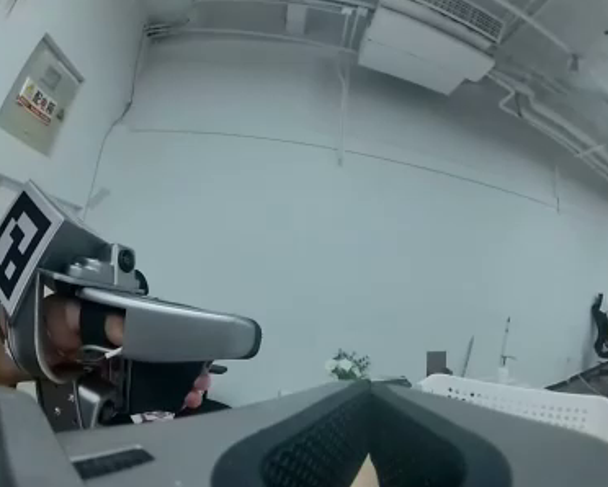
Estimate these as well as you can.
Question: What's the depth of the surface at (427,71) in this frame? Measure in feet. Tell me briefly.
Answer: Around 5.0 feet.

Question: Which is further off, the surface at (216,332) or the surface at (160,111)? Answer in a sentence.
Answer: That's the surface at (160,111).

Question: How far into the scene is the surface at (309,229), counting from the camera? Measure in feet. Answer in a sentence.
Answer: I'd estimate 5.4 feet.

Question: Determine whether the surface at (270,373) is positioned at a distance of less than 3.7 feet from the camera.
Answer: Nope

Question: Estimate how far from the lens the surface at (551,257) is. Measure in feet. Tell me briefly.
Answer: 5.6 feet.

